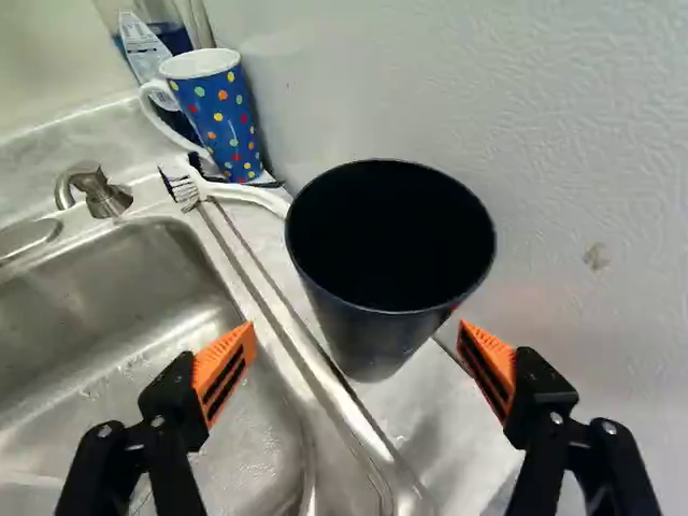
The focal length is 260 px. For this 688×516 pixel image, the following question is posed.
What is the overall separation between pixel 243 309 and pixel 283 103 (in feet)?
0.734

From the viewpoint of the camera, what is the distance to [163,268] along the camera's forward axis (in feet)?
1.281

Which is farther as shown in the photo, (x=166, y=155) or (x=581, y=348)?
(x=166, y=155)

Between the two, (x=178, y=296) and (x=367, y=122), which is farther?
(x=178, y=296)

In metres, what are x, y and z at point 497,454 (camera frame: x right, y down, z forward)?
(0.112, 0.146, 0.199)

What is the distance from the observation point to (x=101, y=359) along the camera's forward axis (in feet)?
1.339

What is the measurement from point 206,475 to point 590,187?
504 mm

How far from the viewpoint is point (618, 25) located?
0.071m

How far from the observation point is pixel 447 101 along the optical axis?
128mm

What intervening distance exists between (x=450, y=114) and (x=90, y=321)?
1.733 feet

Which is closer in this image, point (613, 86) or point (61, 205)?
point (613, 86)

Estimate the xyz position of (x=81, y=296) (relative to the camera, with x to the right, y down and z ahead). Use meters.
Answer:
(-0.380, 0.039, 0.348)

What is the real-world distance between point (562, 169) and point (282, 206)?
28.3cm

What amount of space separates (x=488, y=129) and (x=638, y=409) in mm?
156

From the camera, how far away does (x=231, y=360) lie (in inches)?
5.90

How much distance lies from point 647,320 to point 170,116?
20.10 inches

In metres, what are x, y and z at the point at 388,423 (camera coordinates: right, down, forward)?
(0.028, 0.127, 0.209)

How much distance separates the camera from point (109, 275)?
0.355m

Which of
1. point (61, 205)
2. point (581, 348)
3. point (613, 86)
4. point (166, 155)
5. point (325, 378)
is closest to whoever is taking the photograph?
point (613, 86)

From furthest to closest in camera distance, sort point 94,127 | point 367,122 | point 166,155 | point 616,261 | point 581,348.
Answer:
point 166,155
point 94,127
point 367,122
point 581,348
point 616,261

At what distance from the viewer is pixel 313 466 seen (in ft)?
0.635

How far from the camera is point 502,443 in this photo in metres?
0.203

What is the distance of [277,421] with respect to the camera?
1.252ft
